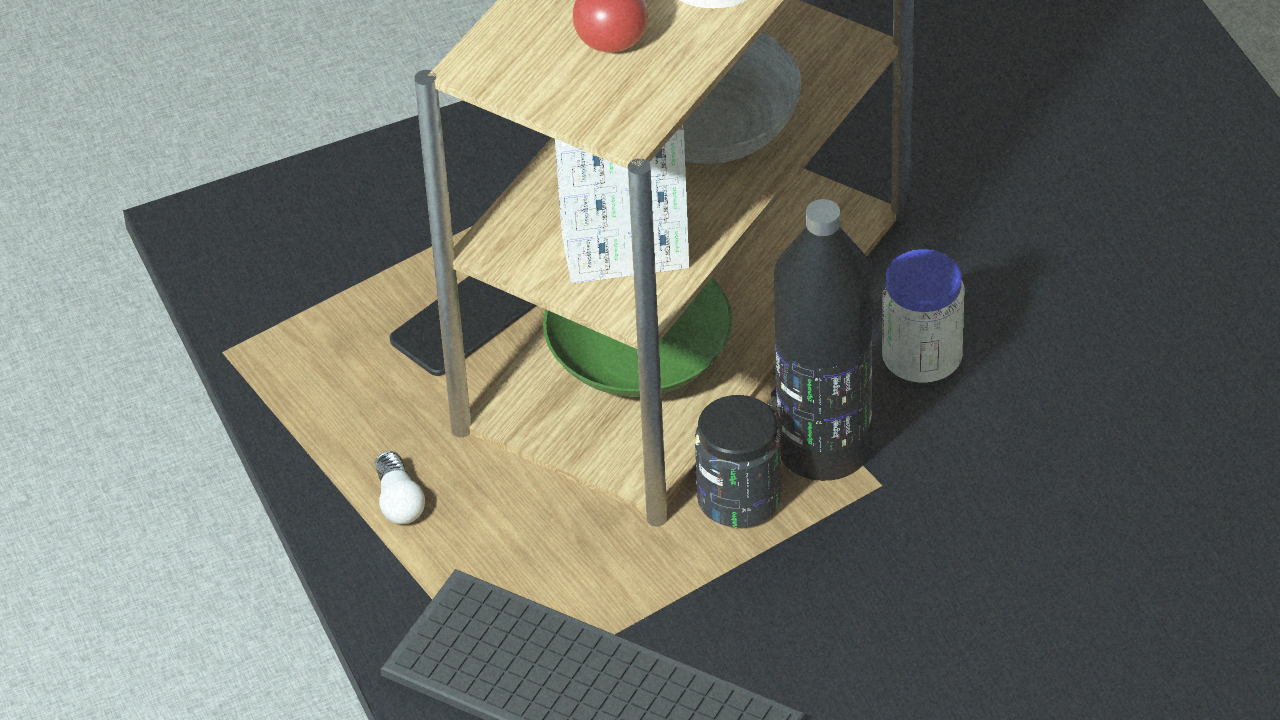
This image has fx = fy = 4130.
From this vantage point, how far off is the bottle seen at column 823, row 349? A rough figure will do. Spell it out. three hundred sixty-nine centimetres
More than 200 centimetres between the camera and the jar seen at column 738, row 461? yes
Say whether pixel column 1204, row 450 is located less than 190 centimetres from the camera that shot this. no
